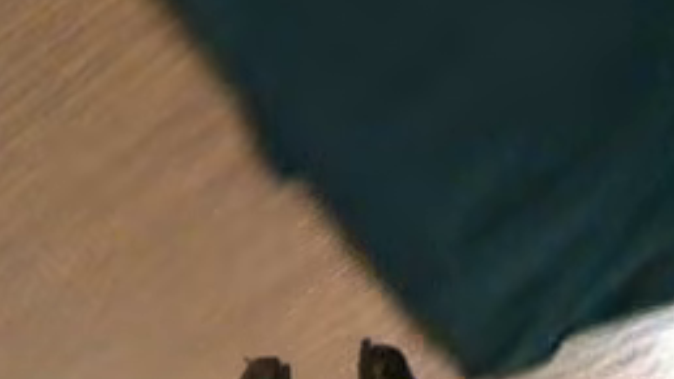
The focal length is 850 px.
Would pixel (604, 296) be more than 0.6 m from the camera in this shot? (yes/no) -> No.
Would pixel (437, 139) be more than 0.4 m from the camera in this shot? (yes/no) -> No.
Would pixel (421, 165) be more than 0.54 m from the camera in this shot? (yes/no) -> No.
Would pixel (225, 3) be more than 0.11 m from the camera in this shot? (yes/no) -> Yes.
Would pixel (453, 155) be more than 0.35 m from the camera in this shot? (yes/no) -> No.
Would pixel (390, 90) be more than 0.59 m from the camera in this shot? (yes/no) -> No.
